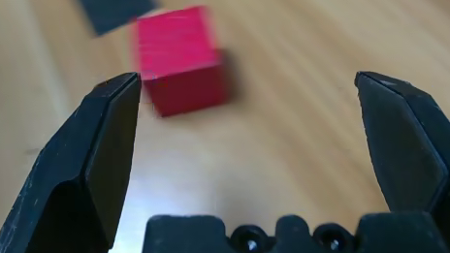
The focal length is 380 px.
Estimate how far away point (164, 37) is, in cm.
18.5
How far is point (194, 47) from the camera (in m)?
0.180
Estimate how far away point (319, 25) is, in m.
0.231
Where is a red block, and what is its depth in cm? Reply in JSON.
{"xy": [178, 54], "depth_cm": 17.9}
